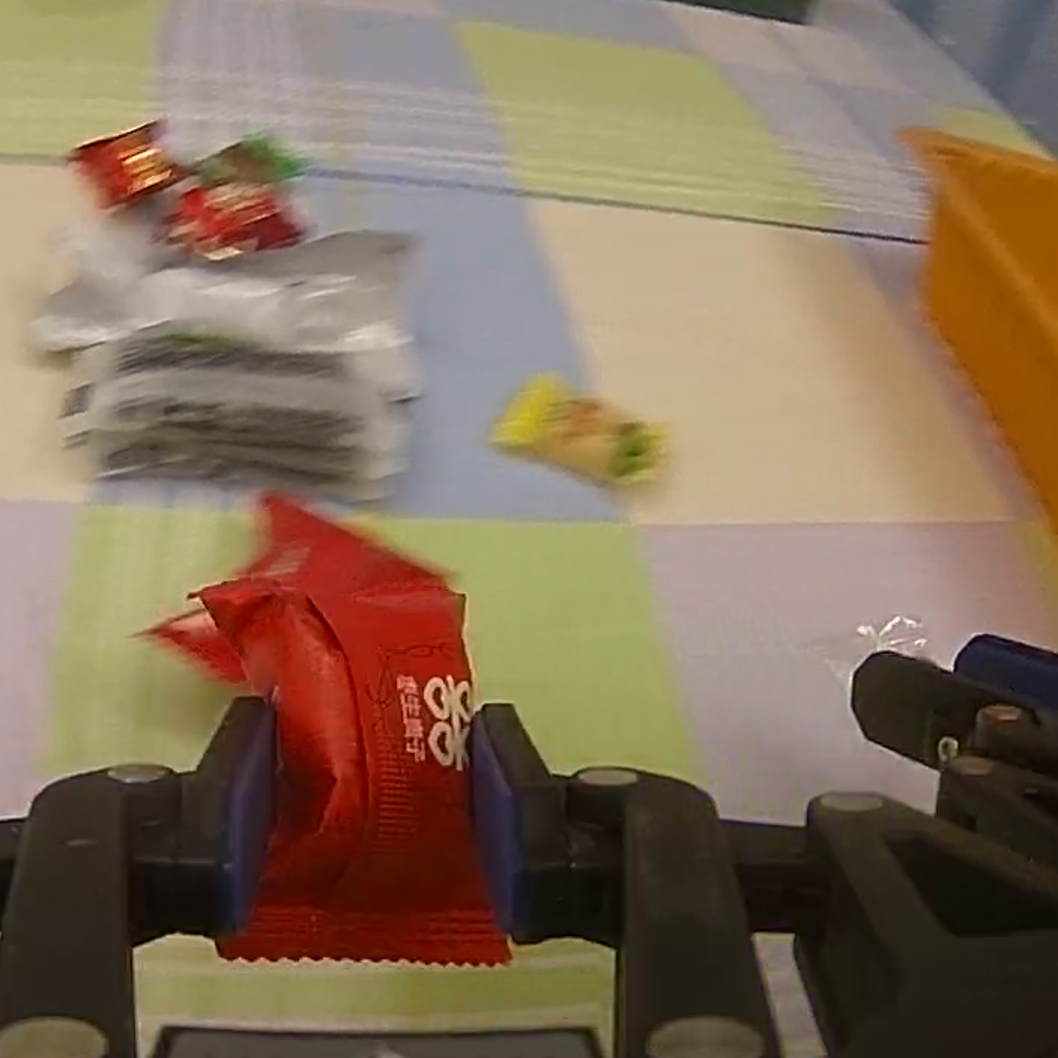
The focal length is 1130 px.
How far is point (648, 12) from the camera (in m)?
0.620
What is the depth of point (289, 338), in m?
0.321
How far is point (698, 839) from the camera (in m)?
0.089
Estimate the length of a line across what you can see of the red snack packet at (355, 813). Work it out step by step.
Real size ≈ 5.1 cm
Opposite edges: (343, 591), (364, 957)
Size in pixels = √((364 - 343)² + (957 - 591)²) = 367 px
